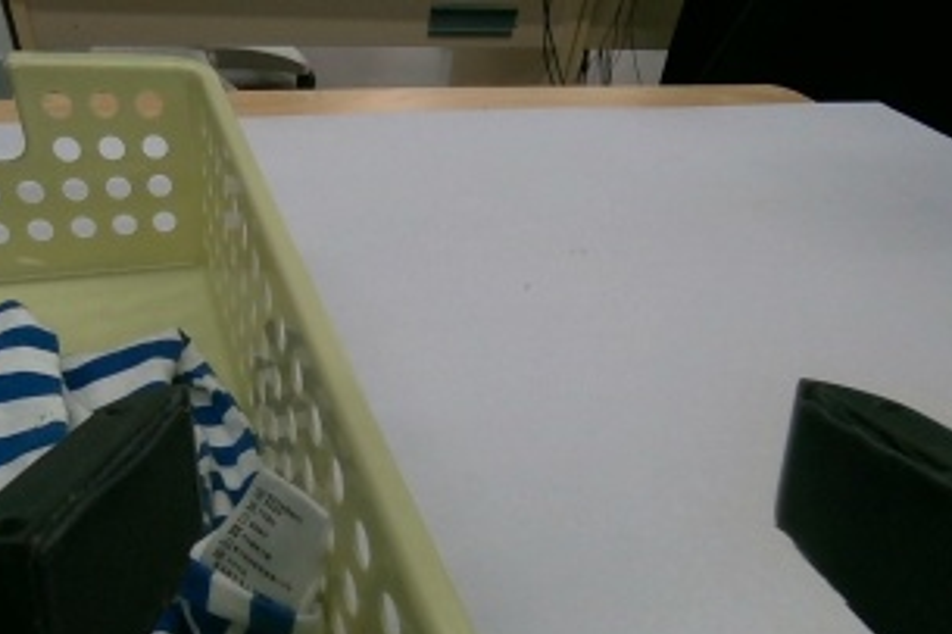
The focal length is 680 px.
Q: Estimate the width of the small white care label: is it above 1 cm?
A: Yes
Q: Taking the small white care label as the fixed target, in which direction, right or left, must the basket near x=120, y=229 travel within the frame?
A: Right
Q: If the gripper picked up the basket near x=120, y=229, would it bring it closer to the camera or farther from the camera to place it at the small white care label?
A: Closer
Q: quick one: in the image, would the basket near x=120, y=229 go down or up to get to the small white care label?
A: Down
